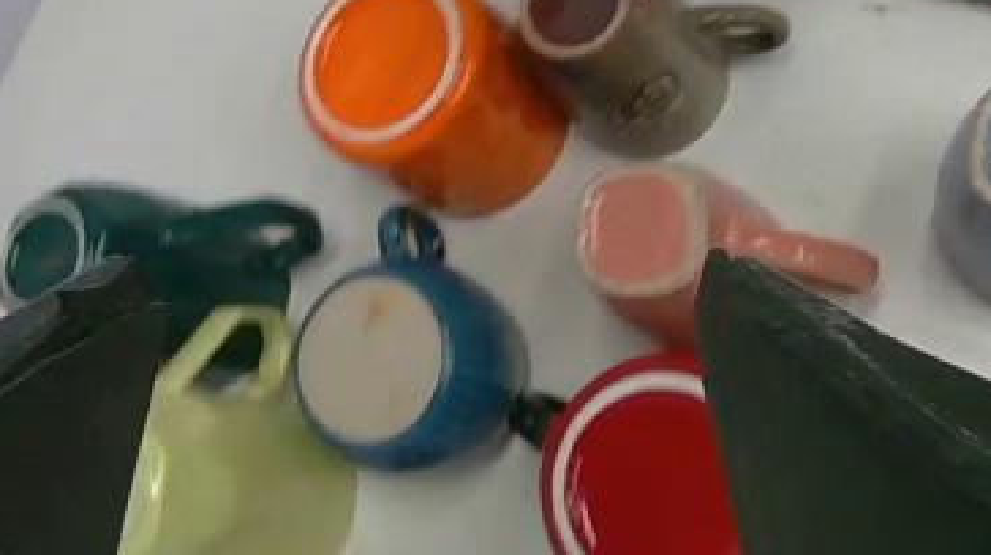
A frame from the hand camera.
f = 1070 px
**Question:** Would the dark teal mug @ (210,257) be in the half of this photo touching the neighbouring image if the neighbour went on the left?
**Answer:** Yes

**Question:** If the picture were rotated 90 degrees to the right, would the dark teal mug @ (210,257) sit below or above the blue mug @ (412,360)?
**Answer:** Above

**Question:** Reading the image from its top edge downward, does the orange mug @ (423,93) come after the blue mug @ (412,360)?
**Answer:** No

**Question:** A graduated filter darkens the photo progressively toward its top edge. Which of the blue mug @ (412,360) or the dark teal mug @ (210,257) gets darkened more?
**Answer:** The dark teal mug

